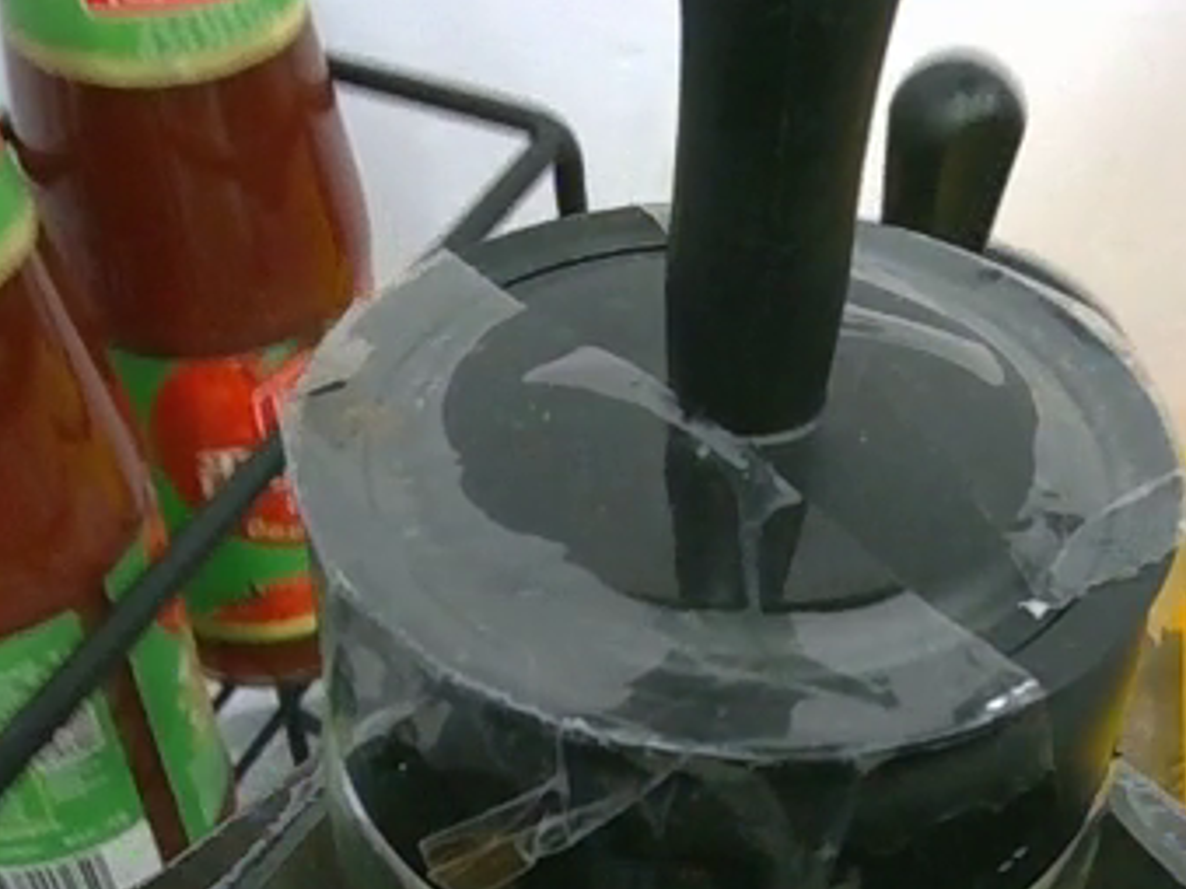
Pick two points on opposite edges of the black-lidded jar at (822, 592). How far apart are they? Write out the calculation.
Actual size ≈ 5.5 cm
Edges: (330, 655), (1173, 548)
Apparent size = sqrt((1173 - 330)^2 + (655 - 548)^2) = 850 px
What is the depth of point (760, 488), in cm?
9.7
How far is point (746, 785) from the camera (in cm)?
8.5
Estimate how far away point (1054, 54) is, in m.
0.413
